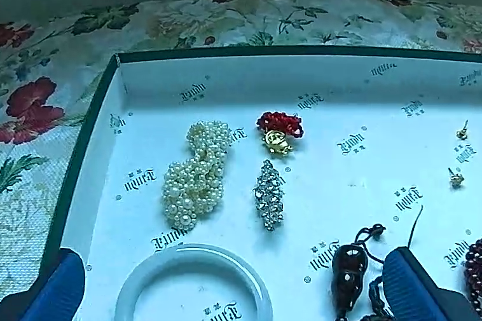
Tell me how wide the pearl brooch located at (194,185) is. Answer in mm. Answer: 30
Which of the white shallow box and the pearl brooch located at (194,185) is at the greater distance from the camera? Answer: white shallow box
